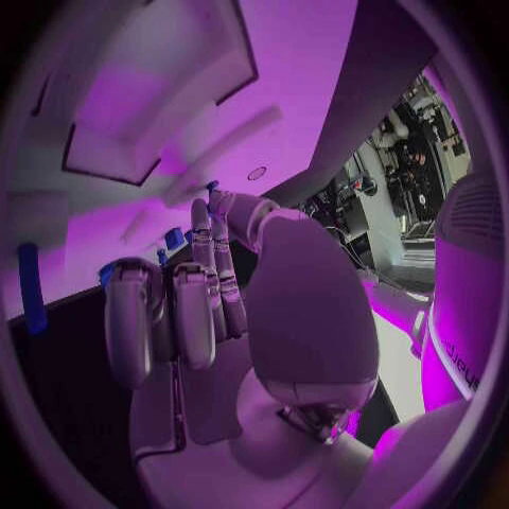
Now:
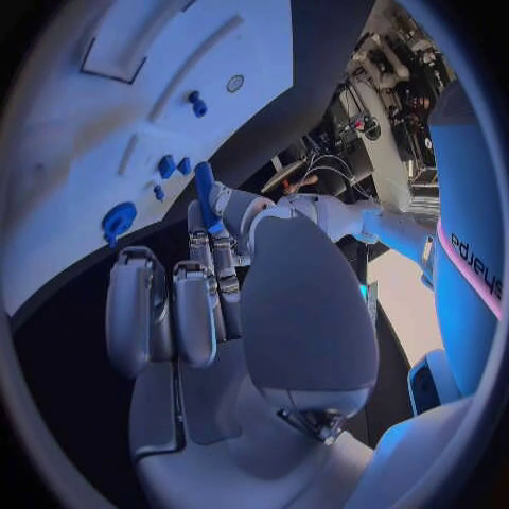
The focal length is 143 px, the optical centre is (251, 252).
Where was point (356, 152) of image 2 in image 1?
[353, 210]
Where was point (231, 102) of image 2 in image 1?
[249, 186]
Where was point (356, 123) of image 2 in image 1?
[356, 183]
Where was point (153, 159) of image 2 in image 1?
[159, 230]
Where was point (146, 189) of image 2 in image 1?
[149, 248]
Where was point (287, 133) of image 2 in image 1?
[293, 199]
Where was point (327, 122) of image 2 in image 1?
[330, 188]
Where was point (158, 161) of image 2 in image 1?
[165, 232]
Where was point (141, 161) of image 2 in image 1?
[146, 231]
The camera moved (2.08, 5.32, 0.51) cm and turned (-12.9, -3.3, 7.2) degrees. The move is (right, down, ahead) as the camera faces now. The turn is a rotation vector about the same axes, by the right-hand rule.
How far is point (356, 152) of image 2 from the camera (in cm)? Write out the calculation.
Same point in image 1: (353, 210)
Lens distortion: too large to triangulate
Depth by eye ~ 101.7 cm
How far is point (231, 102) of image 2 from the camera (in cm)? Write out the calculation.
Same point in image 1: (249, 186)
Lens distortion: too large to triangulate
Depth by eye ~ 14.6 cm
